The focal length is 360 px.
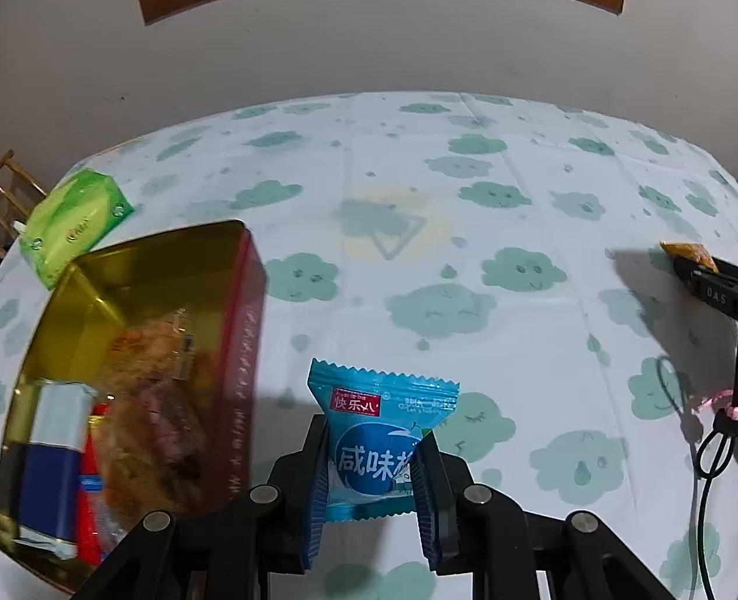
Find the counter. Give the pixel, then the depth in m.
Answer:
[537, 131], 0.401 m

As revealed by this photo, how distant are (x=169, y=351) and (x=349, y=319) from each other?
114 millimetres

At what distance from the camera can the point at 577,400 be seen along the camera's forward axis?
18.6 cm

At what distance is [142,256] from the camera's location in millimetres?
237

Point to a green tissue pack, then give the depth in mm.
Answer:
[76, 224], 280 mm

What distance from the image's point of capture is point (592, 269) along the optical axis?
0.250 meters

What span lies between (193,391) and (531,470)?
0.194m

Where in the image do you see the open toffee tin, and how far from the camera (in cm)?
(242,359), 18.7 cm

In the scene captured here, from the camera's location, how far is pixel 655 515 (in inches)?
5.25

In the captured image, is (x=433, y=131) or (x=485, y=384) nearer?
(x=485, y=384)

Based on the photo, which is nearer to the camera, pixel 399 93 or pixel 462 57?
pixel 399 93

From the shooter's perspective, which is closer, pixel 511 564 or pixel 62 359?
pixel 511 564

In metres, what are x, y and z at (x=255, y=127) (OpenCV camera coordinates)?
(-0.151, -0.235, 0.431)

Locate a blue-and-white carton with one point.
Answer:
(49, 458)

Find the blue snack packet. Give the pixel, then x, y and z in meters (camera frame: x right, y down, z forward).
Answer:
(374, 446), at (0.001, 0.041, 0.095)

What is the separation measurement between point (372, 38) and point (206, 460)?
3.819 feet

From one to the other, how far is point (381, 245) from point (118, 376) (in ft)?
0.677

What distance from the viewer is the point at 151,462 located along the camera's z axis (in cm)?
13.3

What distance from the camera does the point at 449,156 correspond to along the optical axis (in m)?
0.352

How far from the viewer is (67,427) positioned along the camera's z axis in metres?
0.157

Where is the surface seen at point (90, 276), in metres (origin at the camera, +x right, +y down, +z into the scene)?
(-0.236, -0.027, 0.239)

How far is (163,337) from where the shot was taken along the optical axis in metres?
0.188
